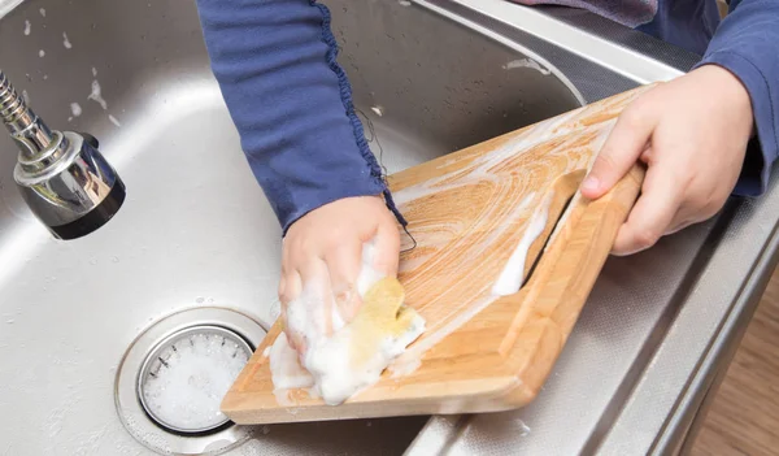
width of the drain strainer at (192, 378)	3.4 inches.
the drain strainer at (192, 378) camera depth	30.6 inches.
